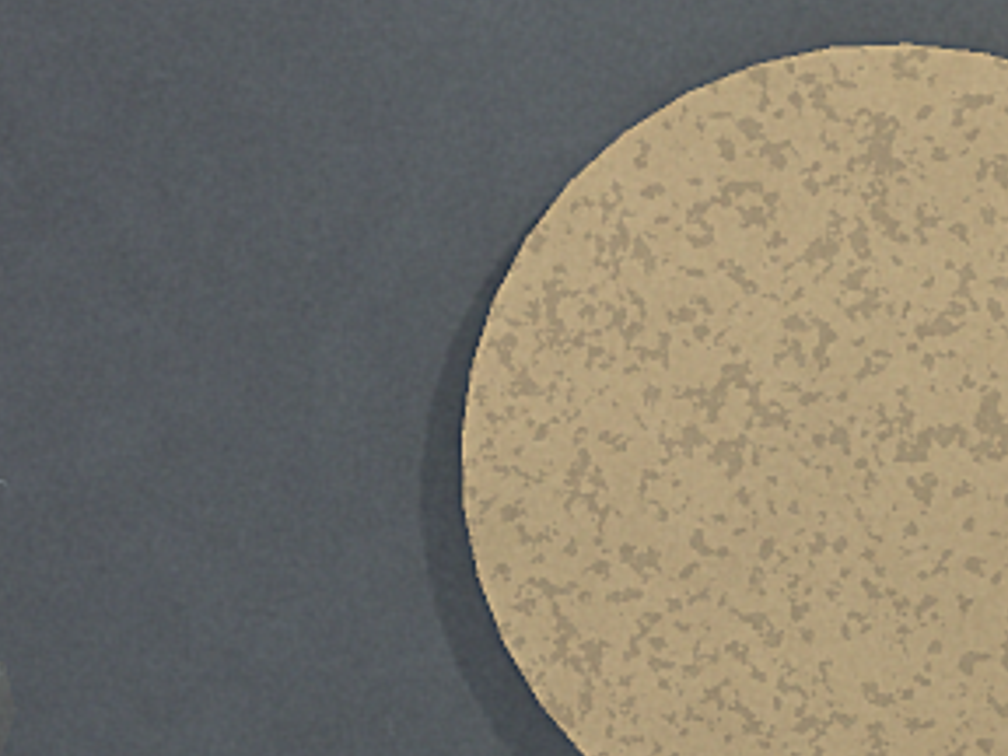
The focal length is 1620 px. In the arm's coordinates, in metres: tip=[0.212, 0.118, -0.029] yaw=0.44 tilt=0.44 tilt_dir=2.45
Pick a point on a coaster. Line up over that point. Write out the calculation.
Coaster: pixel (901, 467)
Going straight down, the gripper lands at: (733, 479)
Offset right in the image ~ 0.017 m
Offset up in the image ~ 0.001 m
Image right, in the arm's axes = (cos(yaw), sin(yaw)) = (cos(0.44), sin(0.44)) = (0.905, 0.426)
Image up, in the arm's axes = (-sin(yaw), cos(yaw)) = (-0.426, 0.905)
Move = offset right * image right + offset up * image up = 0.017 * (0.905, 0.426) + 0.001 * (-0.426, 0.905) = (0.015, 0.008) m
New position = tip + move = (0.212, 0.118) + (0.015, 0.008) = (0.227, 0.126) m
Distance to move = sqrt(0.015**2 + 0.008**2) = 0.017 m
Lined up before moving (within 0.02 m)? 0.017 < 0.02, so yes
